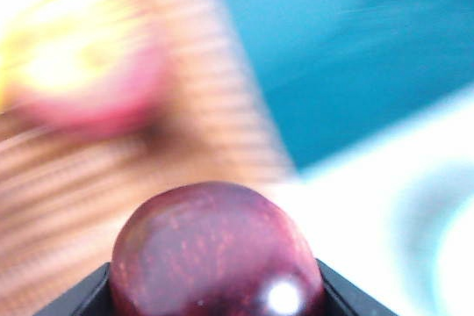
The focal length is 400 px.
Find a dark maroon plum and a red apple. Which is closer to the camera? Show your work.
Dark maroon plum: pixel (219, 298), depth ≈ 9.0 cm
Red apple: pixel (88, 69), depth ≈ 19.8 cm
Compare the depths: 9.0 < 19.8
Closer: dark maroon plum
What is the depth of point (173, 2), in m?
0.213
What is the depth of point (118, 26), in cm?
20.5
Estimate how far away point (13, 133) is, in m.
0.247
